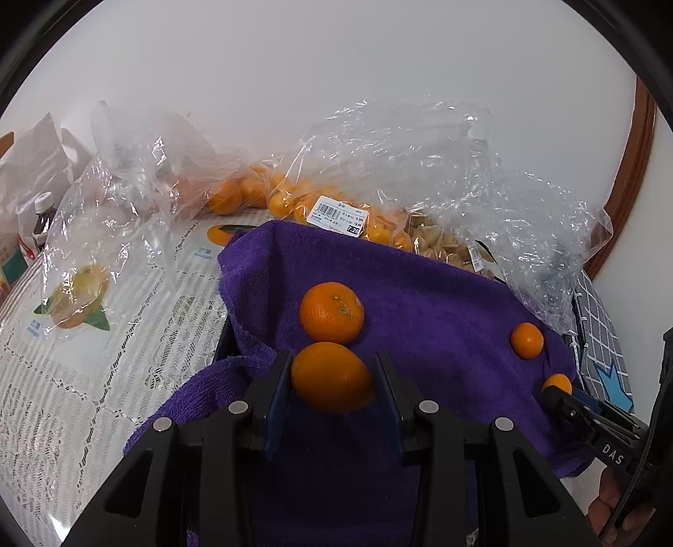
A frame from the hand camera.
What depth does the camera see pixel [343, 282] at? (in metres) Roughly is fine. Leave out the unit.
0.21
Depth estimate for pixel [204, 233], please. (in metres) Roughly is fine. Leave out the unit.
0.22
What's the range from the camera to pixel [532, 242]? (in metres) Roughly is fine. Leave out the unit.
0.25
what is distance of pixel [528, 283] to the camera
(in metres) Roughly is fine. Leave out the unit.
0.25
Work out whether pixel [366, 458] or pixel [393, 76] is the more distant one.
pixel [393, 76]
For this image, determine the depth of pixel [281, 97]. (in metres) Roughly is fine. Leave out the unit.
0.26
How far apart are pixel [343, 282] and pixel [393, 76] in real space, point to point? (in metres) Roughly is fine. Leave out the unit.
0.29
